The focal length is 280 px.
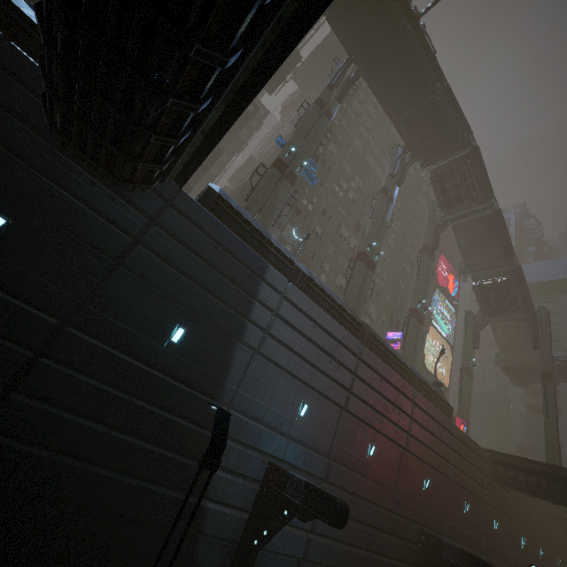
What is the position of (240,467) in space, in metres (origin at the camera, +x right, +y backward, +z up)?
(-1.57, -10.33, -6.70)

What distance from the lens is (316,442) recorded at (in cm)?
1295

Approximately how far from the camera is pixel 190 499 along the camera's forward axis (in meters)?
9.20

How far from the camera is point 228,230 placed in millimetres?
11672

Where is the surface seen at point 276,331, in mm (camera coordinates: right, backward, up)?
(-289, -12344, -2102)

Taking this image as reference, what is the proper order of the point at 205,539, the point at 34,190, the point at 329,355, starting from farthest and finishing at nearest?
the point at 329,355 → the point at 205,539 → the point at 34,190

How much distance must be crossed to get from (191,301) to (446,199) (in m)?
32.1

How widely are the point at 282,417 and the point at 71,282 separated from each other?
30.2ft

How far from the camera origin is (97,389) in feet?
26.6

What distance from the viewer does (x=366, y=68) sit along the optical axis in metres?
27.0

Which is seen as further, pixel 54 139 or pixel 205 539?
pixel 205 539

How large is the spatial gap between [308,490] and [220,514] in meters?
3.21

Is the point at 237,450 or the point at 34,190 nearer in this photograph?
the point at 34,190

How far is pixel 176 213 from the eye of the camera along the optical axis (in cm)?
1047

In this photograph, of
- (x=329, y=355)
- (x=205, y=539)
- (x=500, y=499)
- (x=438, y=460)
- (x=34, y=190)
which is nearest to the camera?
(x=34, y=190)

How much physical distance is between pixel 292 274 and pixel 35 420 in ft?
34.4

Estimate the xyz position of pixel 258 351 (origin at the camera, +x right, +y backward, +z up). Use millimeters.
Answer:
(-1042, -11703, -2798)

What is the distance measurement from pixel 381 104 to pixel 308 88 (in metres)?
29.0

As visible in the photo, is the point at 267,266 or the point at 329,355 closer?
the point at 267,266

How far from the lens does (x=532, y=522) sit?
1085 inches

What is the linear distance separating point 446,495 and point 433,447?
359 cm

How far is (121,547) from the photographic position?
8023 millimetres

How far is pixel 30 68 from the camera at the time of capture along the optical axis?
8398 millimetres
